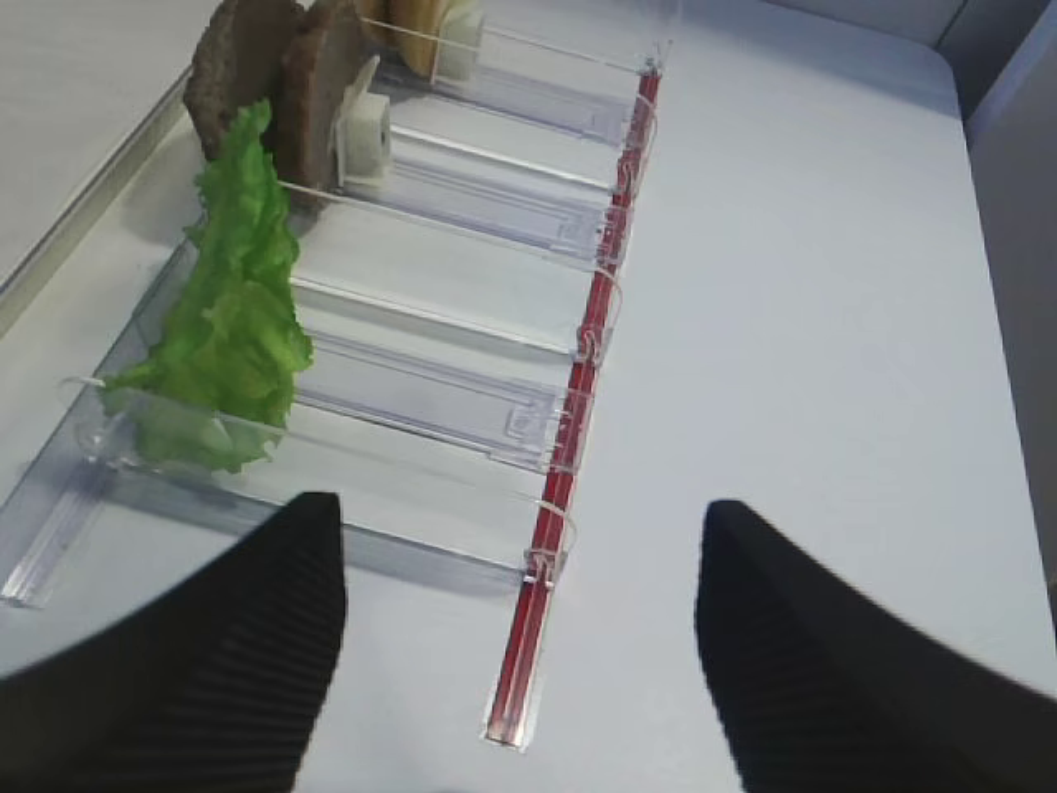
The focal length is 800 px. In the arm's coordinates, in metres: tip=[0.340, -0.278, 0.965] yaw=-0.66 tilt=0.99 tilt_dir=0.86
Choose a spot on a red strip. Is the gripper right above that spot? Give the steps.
Red strip: pixel (568, 445)
Where the gripper would land: (482, 752)
Offset right in the image ≈ 0.032 m
Offset up in the image ≈ 0.116 m
Image right, in the arm's axes = (cos(yaw), sin(yaw)) = (cos(-0.66), sin(-0.66)) = (0.790, -0.613)
Image up, in the arm's axes = (-sin(yaw), cos(yaw)) = (0.613, 0.790)
Move = offset right · image right + offset up · image up = 0.032 · (0.790, -0.613) + 0.116 · (0.613, 0.790) = (0.096, 0.072) m
Goal = tip + move = (0.340, -0.278) + (0.096, 0.072) = (0.436, -0.206) m
Length of the move = √(0.096² + 0.072²) = 0.120 m
Lined up (within 0.02 m)? 0.120 ≥ 0.02, so no
